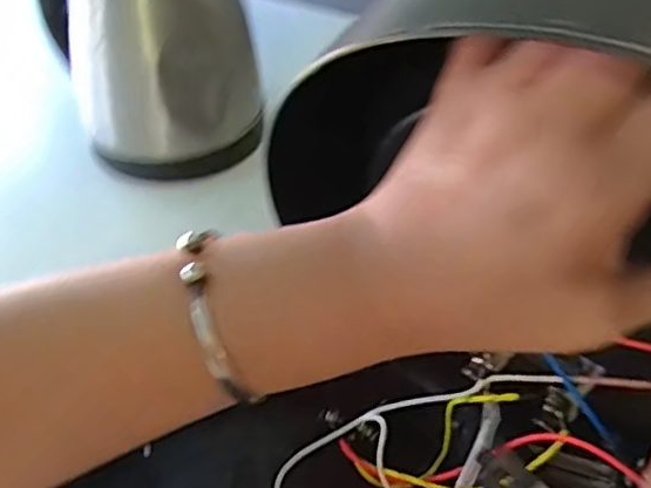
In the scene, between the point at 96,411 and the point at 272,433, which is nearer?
the point at 96,411

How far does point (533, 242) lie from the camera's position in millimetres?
193

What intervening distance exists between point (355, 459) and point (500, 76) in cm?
20.9

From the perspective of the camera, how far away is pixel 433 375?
1.147ft

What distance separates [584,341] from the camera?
21.5 cm

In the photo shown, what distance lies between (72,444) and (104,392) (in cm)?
2.5

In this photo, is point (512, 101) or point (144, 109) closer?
point (512, 101)

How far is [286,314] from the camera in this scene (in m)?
0.213

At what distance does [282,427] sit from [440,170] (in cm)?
18.3

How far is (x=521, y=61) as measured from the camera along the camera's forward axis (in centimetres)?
19.8

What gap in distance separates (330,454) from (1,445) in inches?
6.56

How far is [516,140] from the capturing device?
0.631ft

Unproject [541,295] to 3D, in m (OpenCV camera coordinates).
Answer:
(0.061, 0.014, 0.204)

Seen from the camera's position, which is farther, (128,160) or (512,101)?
(128,160)

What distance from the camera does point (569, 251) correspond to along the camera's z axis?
0.635 feet

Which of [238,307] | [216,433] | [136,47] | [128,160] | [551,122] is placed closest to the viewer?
[551,122]

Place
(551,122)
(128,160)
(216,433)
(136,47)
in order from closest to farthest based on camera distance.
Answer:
(551,122) < (216,433) < (136,47) < (128,160)

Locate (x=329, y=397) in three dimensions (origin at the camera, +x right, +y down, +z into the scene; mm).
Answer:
(1, 77, 352)

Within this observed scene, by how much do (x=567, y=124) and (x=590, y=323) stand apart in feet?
0.201

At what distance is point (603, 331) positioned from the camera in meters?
0.214

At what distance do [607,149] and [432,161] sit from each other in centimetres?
5.2

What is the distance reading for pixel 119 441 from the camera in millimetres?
234

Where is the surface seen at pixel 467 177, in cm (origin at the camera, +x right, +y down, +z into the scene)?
(4.1, -2.0, 20.4)
